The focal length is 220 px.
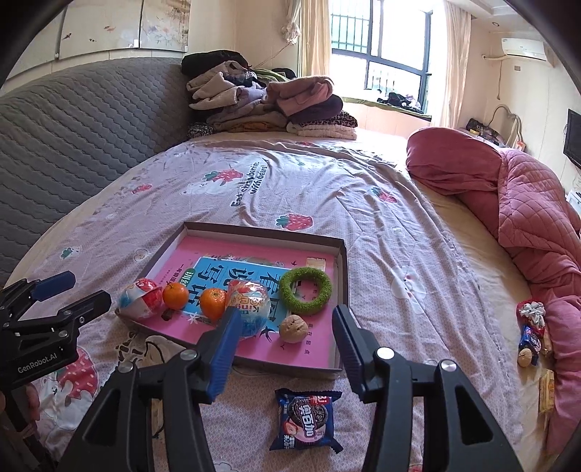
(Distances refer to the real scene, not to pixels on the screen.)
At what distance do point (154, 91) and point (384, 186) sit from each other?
1.182m

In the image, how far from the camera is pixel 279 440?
15.1 centimetres

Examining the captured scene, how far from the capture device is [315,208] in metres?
0.484

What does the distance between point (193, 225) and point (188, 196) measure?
166mm

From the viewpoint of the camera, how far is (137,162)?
2.575ft

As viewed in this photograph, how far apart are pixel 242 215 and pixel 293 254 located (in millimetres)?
160

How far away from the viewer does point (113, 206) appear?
0.479 m

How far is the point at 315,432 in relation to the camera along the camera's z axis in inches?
6.15

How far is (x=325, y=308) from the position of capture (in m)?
0.290

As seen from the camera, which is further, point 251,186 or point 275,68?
point 275,68

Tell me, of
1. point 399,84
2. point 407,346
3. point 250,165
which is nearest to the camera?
point 407,346

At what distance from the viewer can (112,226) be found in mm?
414

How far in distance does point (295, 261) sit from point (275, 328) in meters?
0.124

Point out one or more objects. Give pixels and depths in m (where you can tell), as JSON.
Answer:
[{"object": "pink quilt", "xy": [527, 203]}, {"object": "green ring", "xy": [307, 294]}, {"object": "walnut", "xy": [524, 358]}, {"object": "shallow cardboard tray", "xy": [343, 276], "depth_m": 0.315}, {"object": "blue Oreo packet", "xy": [307, 419], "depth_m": 0.167}]

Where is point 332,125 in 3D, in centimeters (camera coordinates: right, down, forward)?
(23.1, -68.0, 102.7)

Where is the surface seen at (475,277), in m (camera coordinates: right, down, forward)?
(0.382, 0.047, 0.336)

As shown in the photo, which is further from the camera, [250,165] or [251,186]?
[250,165]

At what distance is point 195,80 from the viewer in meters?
0.968
